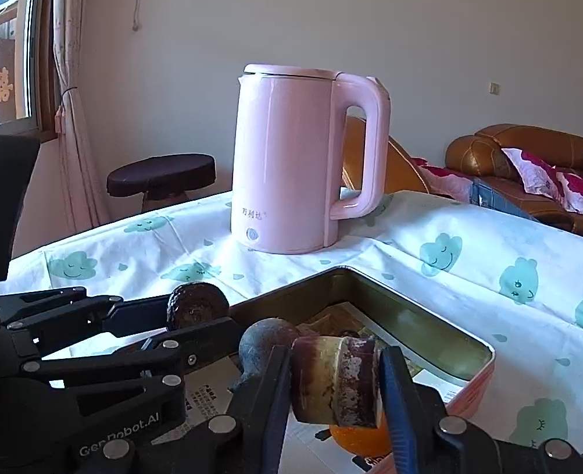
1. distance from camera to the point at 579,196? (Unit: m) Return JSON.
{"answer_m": 1.76}
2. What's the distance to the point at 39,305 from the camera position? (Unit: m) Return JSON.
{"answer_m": 0.15}
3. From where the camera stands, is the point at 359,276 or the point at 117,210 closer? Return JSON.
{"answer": "point at 359,276"}
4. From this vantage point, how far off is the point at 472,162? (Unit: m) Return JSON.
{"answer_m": 2.08}
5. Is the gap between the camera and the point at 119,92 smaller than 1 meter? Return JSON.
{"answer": false}
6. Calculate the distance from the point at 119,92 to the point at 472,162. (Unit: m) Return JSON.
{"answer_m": 2.31}
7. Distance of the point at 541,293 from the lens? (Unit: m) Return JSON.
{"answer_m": 0.30}
